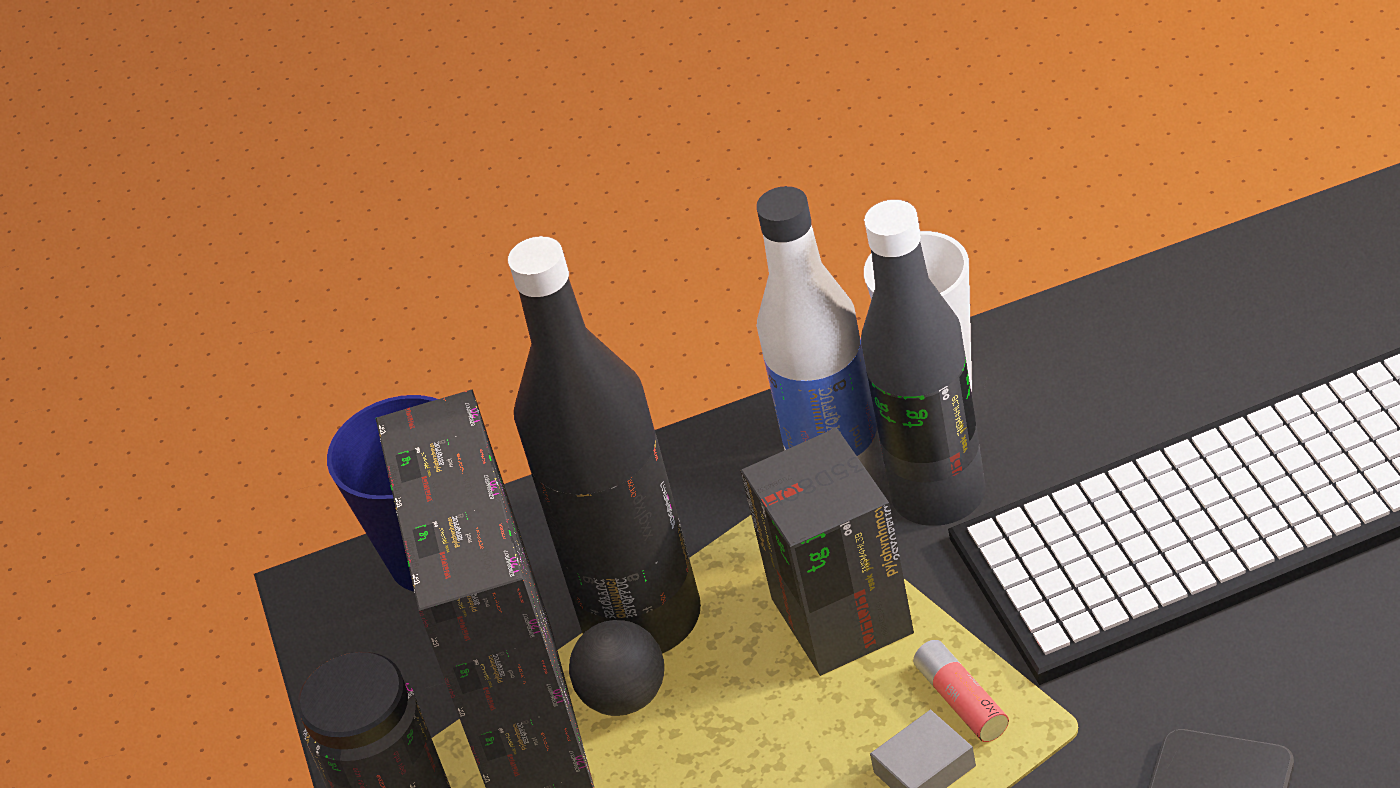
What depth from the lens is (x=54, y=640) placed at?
2681mm

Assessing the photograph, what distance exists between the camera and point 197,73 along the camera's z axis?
3280 mm

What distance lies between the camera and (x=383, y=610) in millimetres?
1795

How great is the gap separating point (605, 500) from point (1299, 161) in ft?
4.64

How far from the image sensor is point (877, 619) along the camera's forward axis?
167.9 cm

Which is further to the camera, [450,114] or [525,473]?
[450,114]

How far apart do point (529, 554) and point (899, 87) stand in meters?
1.34

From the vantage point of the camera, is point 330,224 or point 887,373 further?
point 330,224

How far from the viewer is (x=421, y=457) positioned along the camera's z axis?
1.57 meters

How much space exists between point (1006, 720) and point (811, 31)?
5.298ft

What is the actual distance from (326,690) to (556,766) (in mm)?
136

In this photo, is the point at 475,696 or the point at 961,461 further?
the point at 961,461

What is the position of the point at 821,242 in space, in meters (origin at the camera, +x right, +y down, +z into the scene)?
(0.123, -0.154, 2.885)

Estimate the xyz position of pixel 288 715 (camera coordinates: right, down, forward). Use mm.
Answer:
(-372, 290, 2563)

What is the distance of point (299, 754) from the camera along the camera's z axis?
2.53 m

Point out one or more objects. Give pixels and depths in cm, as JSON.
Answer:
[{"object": "box", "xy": [828, 550], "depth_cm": 162.4}]

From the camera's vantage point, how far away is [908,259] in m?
1.63

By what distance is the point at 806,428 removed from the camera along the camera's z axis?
1735 mm
